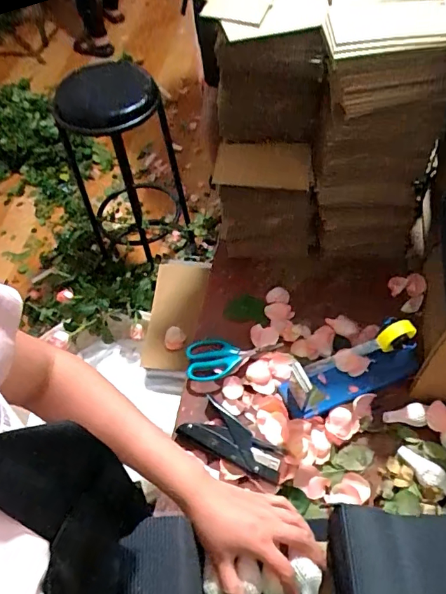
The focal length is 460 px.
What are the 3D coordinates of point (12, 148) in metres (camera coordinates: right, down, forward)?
(-0.979, -0.689, 2.122)

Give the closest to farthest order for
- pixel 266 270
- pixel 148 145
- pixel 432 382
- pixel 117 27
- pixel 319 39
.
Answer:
pixel 319 39, pixel 432 382, pixel 266 270, pixel 148 145, pixel 117 27

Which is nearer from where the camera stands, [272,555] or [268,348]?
[272,555]

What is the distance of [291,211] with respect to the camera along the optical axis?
2.501 feet

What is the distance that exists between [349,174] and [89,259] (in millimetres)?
1339

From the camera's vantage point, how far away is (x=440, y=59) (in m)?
0.561

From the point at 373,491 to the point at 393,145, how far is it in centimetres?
48.2

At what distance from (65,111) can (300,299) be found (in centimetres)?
93.0

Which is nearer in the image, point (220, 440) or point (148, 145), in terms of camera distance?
point (220, 440)

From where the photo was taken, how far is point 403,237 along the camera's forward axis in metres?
0.781

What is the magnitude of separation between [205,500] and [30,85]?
2252mm

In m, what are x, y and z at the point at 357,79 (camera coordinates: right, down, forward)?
(0.162, -0.263, 0.558)

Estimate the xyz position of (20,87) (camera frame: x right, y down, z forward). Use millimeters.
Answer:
(-947, -982, 2141)

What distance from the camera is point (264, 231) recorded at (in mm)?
795

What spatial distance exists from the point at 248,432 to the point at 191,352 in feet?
0.504

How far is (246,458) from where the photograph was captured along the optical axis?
2.056ft

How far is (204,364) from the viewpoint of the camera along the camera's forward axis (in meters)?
0.714

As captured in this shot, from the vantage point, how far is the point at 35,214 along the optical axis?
2063mm

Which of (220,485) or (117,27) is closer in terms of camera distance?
(220,485)

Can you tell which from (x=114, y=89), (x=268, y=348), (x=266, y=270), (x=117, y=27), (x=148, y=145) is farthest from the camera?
(x=117, y=27)

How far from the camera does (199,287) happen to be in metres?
0.862

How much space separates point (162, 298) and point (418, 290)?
1.522ft

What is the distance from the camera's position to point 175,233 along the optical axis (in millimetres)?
1860
